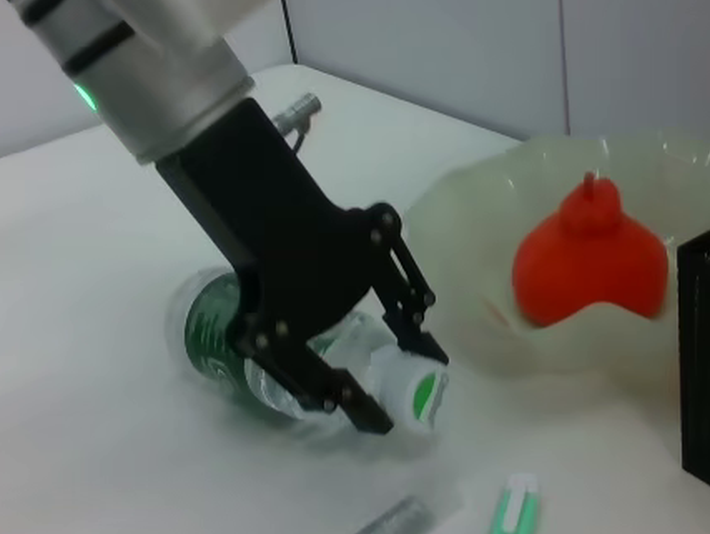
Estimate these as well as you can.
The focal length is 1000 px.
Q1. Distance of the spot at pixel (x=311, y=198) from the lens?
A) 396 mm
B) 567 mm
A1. A) 396 mm

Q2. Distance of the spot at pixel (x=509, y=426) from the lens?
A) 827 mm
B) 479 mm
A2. B) 479 mm

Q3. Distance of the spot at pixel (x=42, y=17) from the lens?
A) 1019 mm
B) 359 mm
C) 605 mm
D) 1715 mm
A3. B) 359 mm

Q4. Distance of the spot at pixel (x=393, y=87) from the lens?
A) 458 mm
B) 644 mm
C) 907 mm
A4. C) 907 mm

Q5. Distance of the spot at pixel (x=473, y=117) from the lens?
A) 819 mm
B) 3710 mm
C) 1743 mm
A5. A) 819 mm

